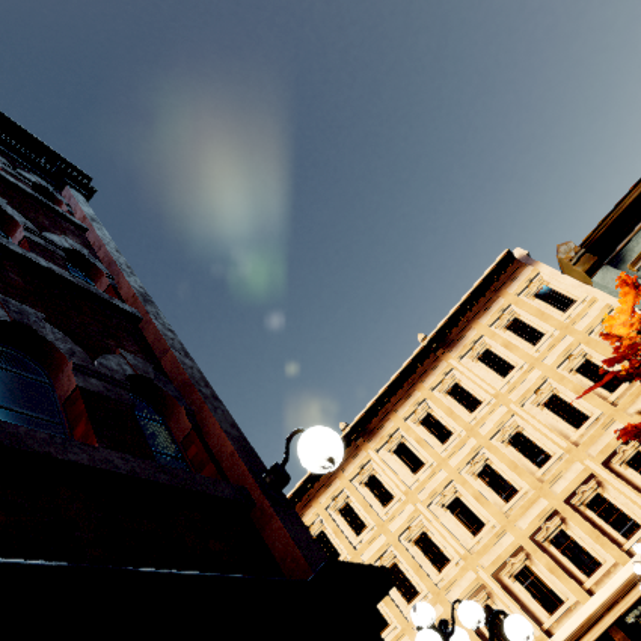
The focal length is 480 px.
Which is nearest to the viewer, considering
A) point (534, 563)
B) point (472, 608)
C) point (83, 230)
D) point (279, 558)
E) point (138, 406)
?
point (279, 558)

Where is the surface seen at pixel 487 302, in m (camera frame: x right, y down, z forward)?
(6.71, -0.64, 20.24)

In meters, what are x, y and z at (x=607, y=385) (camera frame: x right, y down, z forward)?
(9.52, 2.26, 16.82)

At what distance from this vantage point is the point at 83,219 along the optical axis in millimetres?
6710

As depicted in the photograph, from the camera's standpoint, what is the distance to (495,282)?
803 inches

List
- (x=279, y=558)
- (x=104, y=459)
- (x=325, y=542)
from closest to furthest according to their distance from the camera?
1. (x=104, y=459)
2. (x=279, y=558)
3. (x=325, y=542)

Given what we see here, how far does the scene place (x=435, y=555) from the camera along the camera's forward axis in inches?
675

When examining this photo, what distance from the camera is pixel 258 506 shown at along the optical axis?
305cm

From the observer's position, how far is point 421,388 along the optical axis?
20090 mm

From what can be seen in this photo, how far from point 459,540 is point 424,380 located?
6209 millimetres

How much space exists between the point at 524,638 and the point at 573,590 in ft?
42.6

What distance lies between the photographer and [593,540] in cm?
1490

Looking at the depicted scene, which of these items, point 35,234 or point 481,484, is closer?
point 35,234

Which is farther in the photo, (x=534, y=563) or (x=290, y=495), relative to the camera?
(x=290, y=495)

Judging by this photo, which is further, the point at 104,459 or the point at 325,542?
the point at 325,542

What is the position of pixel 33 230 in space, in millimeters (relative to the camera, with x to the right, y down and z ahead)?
(-2920, -904, 4758)

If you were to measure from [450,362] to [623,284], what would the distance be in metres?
6.94

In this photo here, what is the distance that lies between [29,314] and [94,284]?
240cm

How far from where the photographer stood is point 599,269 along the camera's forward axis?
59.0 ft

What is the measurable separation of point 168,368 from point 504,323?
1760 centimetres

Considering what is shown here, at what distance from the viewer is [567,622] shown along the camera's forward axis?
14.3 metres

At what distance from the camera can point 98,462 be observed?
2213mm

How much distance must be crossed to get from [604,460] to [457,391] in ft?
17.5
